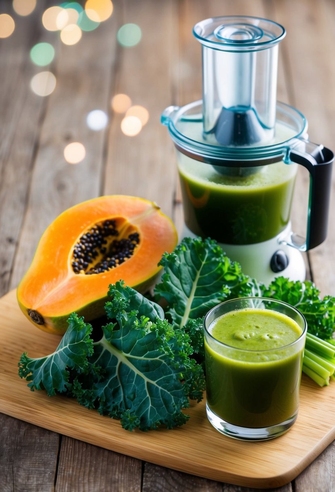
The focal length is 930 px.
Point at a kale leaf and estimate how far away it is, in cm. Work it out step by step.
Location: (123, 364)
Edges: (23, 354), (203, 376)
Apparent size = √((203 - 23)² + (376 - 354)²) = 181 px
Real size ≈ 16.7 cm
Depth = focal length × real size / apparent size = 930 × 16.7 / 181 = 85.8 cm
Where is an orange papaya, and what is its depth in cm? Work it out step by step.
Location: (93, 258)
Edges: (22, 308), (160, 211)
Apparent size = √((160 - 22)² + (308 - 211)²) = 169 px
Real size ≈ 17.8 cm
Depth = focal length × real size / apparent size = 930 × 17.8 / 169 = 98.0 cm
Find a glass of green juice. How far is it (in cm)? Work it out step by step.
Location: (253, 367)
Edges: (250, 440), (257, 297)
Apparent size = √((257 - 250)² + (440 - 297)²) = 143 px
Real size ≈ 12.8 cm
Depth = focal length × real size / apparent size = 930 × 12.8 / 143 = 83.2 cm
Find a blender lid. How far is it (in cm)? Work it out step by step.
Location: (232, 155)
Edges: (169, 133), (304, 137)
Apparent size = √((304 - 169)² + (137 - 133)²) = 135 px
Real size ≈ 14.3 cm
Depth = focal length × real size / apparent size = 930 × 14.3 / 135 = 98.5 cm
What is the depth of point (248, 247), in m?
1.01
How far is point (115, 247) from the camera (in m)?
1.02
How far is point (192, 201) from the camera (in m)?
1.02
